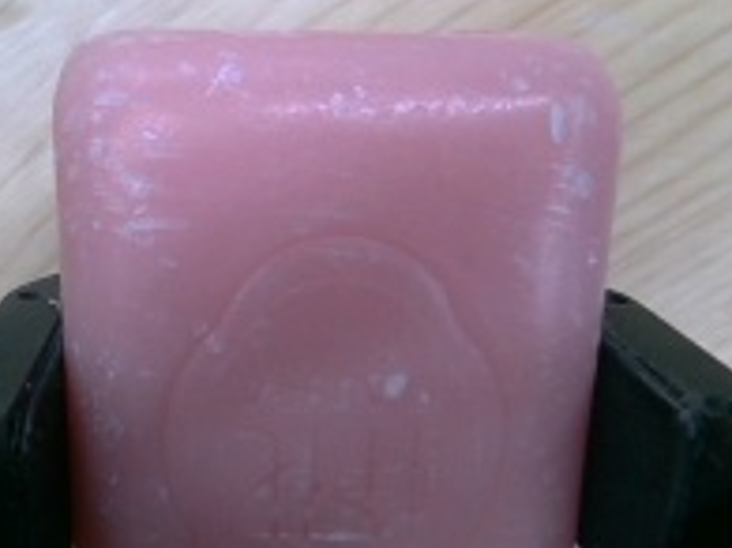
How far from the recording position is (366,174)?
3.00 inches

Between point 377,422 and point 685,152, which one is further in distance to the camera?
point 685,152

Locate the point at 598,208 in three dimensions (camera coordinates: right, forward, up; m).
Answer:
(0.022, 0.082, 0.006)

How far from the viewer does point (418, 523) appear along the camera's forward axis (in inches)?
3.30

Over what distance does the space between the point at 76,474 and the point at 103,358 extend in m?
0.015

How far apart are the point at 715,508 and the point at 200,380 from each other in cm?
4.8

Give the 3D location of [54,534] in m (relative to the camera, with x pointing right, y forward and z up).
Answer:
(-0.031, 0.077, -0.026)

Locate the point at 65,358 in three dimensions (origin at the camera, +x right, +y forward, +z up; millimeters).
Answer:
(-31, 81, -9)

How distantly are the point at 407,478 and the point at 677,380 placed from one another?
0.027 m

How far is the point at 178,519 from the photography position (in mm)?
81

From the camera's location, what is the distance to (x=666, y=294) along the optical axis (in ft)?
0.424

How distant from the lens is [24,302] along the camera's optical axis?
0.092 m

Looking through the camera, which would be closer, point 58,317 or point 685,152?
point 58,317

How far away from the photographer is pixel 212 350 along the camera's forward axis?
7.7 centimetres

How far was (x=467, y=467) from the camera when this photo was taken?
0.084 meters

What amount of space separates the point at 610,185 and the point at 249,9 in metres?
0.057

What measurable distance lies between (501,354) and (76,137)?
4.6 cm

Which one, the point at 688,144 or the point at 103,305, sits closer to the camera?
the point at 103,305

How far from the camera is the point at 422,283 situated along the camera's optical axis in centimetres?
7.9

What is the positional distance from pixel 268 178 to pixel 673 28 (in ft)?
0.244

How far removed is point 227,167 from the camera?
74 mm
